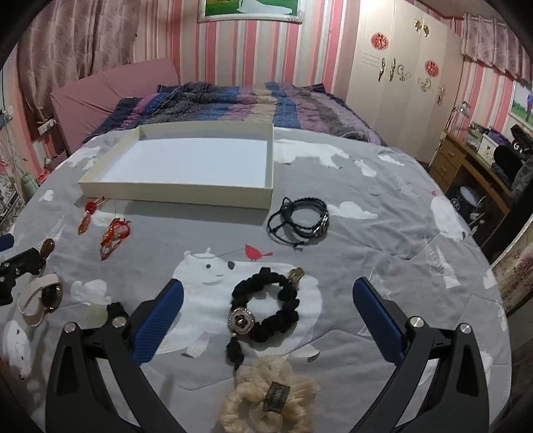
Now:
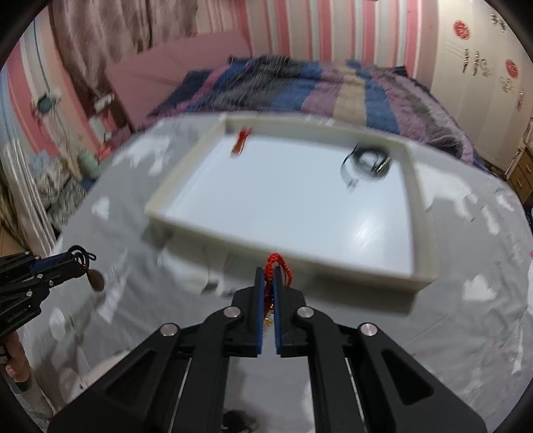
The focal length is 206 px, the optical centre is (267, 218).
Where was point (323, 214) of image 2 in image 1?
[196, 172]
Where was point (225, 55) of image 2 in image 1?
[154, 84]
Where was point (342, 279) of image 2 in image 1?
[203, 203]
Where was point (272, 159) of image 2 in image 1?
[168, 149]
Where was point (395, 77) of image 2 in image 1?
[311, 93]
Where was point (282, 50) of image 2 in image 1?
[208, 77]
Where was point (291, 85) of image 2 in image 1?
[209, 108]
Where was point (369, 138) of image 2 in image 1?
[243, 126]
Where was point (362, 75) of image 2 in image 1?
[278, 95]
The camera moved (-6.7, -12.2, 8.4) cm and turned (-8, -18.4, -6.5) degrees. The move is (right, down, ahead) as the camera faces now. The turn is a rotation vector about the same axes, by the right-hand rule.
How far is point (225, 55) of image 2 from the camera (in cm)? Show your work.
Match in image 1: (154, 84)
Lens distortion: too large to triangulate
Depth by eye ~ 172.7 cm
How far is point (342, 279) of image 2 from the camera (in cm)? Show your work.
Match in image 1: (203, 203)
Lens distortion: too large to triangulate
Depth by eye ~ 18.6 cm
